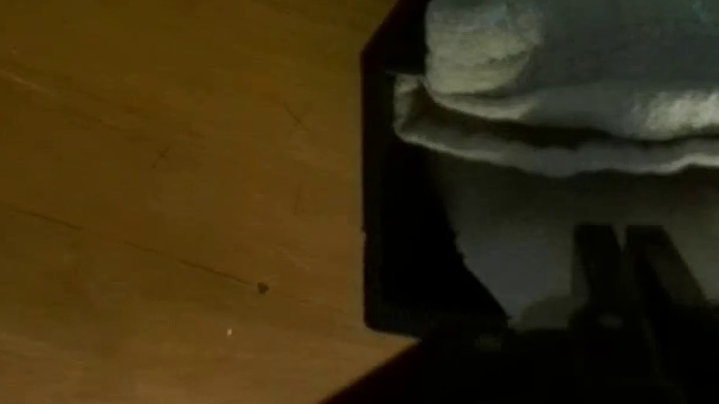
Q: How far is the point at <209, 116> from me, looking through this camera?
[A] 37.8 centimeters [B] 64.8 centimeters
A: A
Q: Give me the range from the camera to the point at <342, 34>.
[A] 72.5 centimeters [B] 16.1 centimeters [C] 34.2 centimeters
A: C
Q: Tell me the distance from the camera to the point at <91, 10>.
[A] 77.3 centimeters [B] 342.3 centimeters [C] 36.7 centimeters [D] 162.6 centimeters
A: C
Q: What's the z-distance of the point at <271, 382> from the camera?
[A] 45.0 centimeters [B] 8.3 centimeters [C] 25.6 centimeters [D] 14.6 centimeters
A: A
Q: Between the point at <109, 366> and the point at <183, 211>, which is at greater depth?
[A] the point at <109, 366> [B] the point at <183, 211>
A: A
